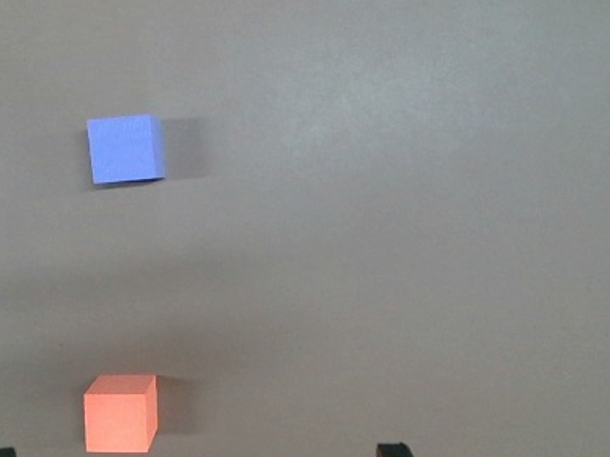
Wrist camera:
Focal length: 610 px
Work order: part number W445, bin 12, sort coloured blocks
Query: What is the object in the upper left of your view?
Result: It is a blue block shaped like a cube.
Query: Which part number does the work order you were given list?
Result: Part number W445
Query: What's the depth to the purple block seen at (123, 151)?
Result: 0.564 metres
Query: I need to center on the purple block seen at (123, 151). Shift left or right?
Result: left
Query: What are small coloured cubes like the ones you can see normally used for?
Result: They are normally used for stacking, building or sorting.
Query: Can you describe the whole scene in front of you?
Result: I see a plain grey surface with two cube-shaped blocks on its left side, a blue one near the top and an orange-red one near the bottom. Small dark tips, probably parts of my gripper, show at the bottom edge. The rest of the surface is empty.
